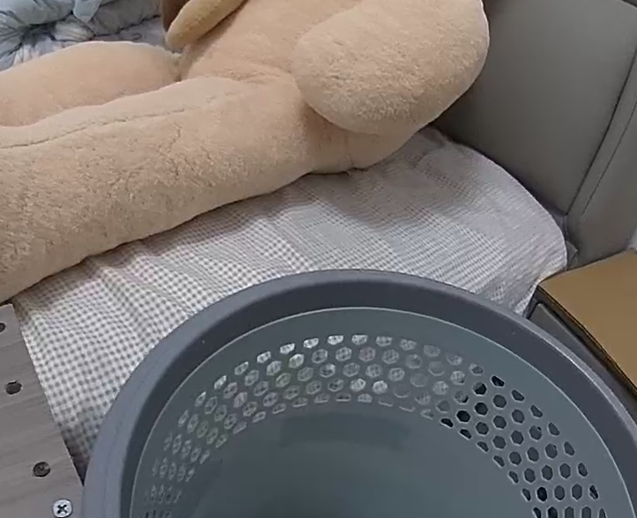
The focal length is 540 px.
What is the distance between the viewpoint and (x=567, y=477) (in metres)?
0.265

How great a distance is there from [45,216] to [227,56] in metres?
0.352

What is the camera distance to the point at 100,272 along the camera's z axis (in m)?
0.459

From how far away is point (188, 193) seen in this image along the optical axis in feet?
1.606

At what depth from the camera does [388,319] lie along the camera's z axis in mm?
299

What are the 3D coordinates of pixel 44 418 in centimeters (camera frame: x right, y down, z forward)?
(-12.2, 6.8, 21.1)

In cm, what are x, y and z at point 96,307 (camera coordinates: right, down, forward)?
(-18.6, 3.7, 42.8)

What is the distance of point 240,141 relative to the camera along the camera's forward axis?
0.522 meters

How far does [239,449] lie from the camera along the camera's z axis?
0.985 ft

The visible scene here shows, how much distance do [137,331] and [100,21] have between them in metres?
0.783

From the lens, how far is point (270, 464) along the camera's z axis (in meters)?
0.329

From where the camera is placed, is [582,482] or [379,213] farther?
[379,213]

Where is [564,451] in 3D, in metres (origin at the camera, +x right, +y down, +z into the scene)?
(0.143, 0.098, 0.270)

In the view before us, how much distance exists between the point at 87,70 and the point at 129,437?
607 millimetres

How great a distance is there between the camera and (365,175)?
0.710m

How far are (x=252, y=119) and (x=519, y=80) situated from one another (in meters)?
0.474

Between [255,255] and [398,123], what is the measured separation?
0.193 metres

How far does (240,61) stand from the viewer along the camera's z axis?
63.3 centimetres

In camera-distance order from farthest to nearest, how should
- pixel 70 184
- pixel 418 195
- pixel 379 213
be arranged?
1. pixel 418 195
2. pixel 379 213
3. pixel 70 184

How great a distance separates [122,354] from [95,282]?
0.298 feet

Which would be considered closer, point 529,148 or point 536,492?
point 536,492

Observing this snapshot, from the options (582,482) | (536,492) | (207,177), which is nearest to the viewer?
(582,482)

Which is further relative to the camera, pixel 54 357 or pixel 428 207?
pixel 428 207
